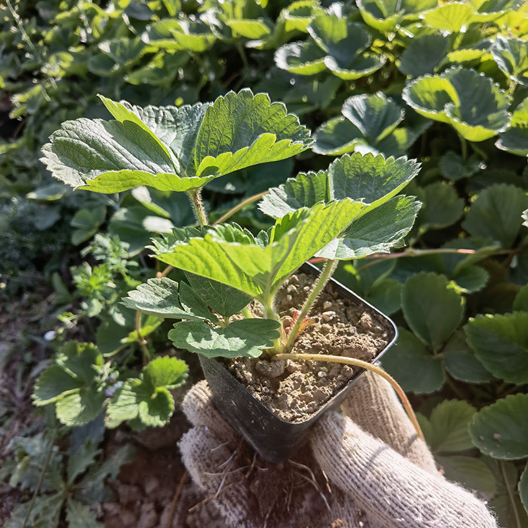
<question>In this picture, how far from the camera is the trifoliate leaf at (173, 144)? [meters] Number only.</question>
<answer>0.282</answer>
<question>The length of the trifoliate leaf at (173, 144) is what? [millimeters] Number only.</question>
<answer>99</answer>
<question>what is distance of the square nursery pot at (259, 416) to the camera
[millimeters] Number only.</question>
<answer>286</answer>
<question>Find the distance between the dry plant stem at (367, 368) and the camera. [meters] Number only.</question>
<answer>0.282</answer>
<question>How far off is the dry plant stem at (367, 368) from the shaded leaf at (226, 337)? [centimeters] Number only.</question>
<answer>6.3</answer>
